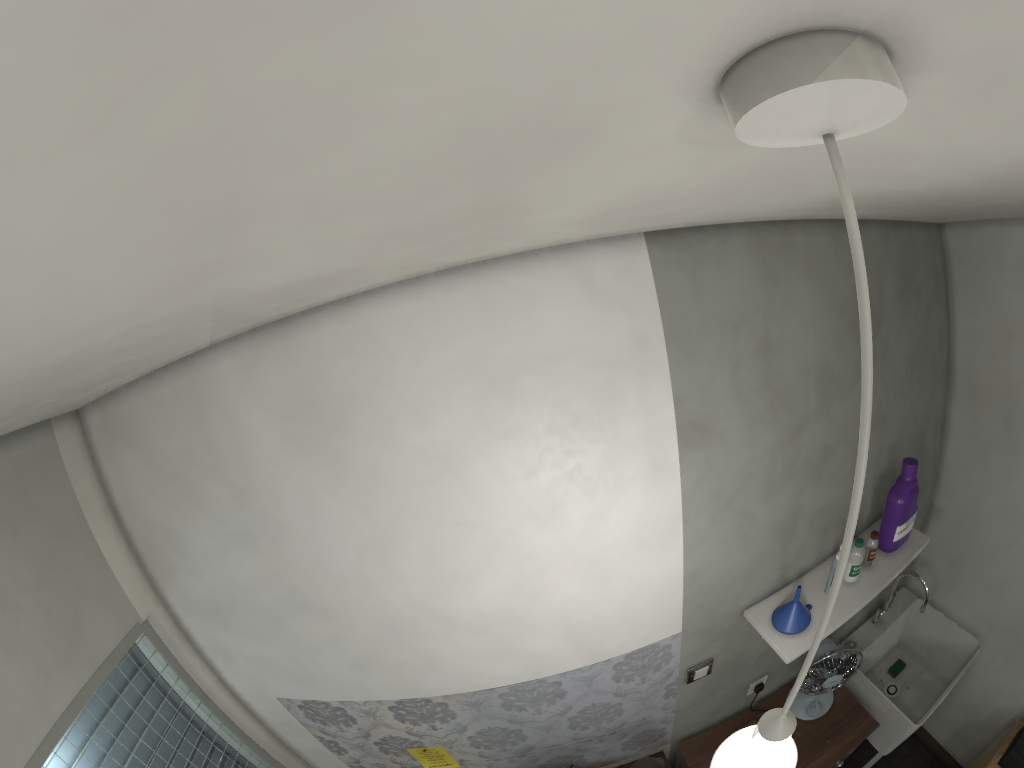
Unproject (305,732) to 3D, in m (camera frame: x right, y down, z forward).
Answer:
(-0.656, 1.107, 0.738)

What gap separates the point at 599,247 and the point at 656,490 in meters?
0.456

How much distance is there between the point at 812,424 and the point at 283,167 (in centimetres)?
101.2

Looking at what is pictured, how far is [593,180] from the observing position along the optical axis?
26.0 centimetres

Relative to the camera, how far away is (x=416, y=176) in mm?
184

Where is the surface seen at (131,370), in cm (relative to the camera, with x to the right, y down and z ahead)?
(-63.8, -2.3, 42.2)

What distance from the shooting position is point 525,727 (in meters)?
0.792

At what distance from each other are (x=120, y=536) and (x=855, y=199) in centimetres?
168.9

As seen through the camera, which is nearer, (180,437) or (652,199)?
(652,199)

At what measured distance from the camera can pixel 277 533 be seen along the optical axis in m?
0.618

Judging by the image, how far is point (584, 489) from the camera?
665mm

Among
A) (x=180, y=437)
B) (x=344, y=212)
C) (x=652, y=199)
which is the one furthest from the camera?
(x=180, y=437)

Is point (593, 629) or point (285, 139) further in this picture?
point (593, 629)

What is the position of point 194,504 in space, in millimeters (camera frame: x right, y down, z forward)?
(-666, 253, 588)

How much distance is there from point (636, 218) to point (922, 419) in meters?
1.373

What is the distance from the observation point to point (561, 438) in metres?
0.643

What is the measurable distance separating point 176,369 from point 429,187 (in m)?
0.687

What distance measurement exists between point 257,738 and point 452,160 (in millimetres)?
1549

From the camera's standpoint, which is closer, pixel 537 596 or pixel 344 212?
pixel 344 212

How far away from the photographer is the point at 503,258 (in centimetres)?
58.2

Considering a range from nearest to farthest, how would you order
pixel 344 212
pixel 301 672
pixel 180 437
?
1. pixel 344 212
2. pixel 180 437
3. pixel 301 672

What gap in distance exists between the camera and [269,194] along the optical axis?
0.141m

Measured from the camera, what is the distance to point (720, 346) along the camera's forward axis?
2.127 feet
